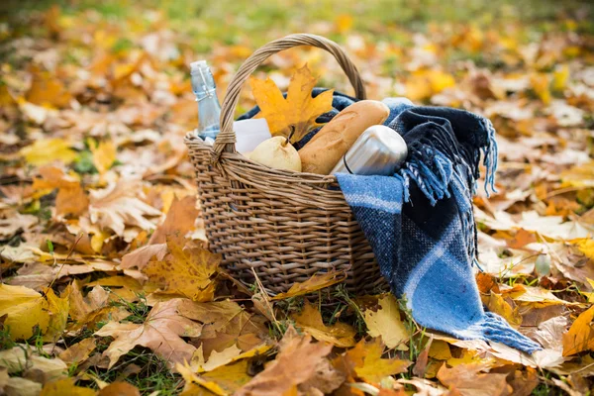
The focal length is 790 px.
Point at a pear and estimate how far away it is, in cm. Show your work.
Pixel: (277, 154)
Opposite edges: (253, 148), (300, 159)
Apparent span = √((300 − 253)² + (159 − 148)²) = 48 px
Real span ≈ 8.5 cm
Distance from the camera = focal length × real span ÷ apparent span = 790 × 8.5 ÷ 48 = 139.9 cm
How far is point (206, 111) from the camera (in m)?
1.542
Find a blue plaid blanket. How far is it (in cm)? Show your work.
Pixel: (431, 216)
Opposite edges: (395, 100), (463, 338)
Apparent span = √((463 − 395)² + (338 − 100)²) = 248 px
Real span ≈ 42.4 cm
Distance from the camera = focal length × real span ÷ apparent span = 790 × 42.4 ÷ 248 = 135.1 cm
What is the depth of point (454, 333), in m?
1.299
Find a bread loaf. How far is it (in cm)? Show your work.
Pixel: (341, 136)
Opposite edges: (302, 168), (381, 102)
Apparent span = √((381 − 302)² + (168 − 102)²) = 103 px
Real span ≈ 18.6 cm
Distance from the camera = focal length × real span ÷ apparent span = 790 × 18.6 ÷ 103 = 142.7 cm
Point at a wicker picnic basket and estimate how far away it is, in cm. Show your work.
Pixel: (278, 202)
Opposite edges: (235, 75), (306, 279)
Apparent span = √((306 − 235)² + (279 − 75)²) = 216 px
Real span ≈ 38.0 cm
Distance from the camera = focal length × real span ÷ apparent span = 790 × 38.0 ÷ 216 = 139.0 cm
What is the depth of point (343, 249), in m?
1.364
